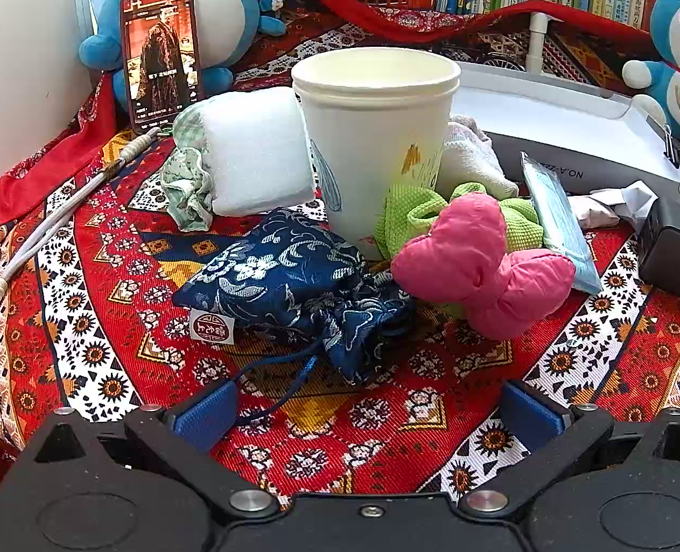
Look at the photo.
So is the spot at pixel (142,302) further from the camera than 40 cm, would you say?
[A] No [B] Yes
A
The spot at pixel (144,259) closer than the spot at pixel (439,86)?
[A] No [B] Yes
A
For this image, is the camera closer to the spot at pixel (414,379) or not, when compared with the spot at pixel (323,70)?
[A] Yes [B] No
A
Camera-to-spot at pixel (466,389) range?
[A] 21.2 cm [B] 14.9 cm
B
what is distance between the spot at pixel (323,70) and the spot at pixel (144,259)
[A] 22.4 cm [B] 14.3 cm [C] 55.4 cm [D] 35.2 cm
B
